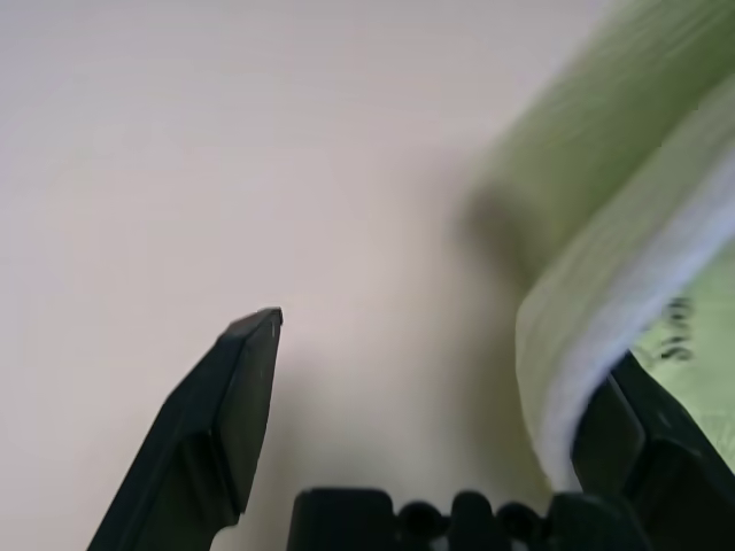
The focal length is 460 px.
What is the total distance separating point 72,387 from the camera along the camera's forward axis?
0.186 meters

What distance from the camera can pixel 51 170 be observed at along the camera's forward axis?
29.3 cm

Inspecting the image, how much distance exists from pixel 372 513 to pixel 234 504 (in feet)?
0.128

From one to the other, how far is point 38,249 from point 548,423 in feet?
0.867

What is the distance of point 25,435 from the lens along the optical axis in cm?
17.2

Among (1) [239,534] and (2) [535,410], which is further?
(1) [239,534]

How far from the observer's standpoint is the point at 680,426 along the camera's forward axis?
0.073 m

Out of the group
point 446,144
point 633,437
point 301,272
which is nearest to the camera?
point 633,437

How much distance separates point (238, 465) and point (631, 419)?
0.071 meters

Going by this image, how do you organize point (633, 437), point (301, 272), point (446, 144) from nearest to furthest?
point (633, 437) < point (301, 272) < point (446, 144)

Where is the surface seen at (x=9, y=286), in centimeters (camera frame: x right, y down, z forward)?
(-17.8, 0.2, 22.4)

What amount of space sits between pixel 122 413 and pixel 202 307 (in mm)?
58

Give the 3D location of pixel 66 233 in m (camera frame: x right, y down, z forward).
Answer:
(-0.168, -0.027, 0.251)

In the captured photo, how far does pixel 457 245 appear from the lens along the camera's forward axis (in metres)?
0.248

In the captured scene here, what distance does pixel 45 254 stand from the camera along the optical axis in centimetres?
24.0

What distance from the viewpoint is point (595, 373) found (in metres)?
0.095

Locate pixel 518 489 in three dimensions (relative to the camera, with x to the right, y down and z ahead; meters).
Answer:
(0.054, 0.075, 0.162)

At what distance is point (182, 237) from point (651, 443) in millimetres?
237

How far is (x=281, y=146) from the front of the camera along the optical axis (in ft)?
1.032

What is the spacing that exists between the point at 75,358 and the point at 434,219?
0.630 ft

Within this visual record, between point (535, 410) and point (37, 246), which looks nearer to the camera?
point (535, 410)

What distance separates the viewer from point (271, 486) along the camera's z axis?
161 mm

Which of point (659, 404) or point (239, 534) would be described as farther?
point (239, 534)
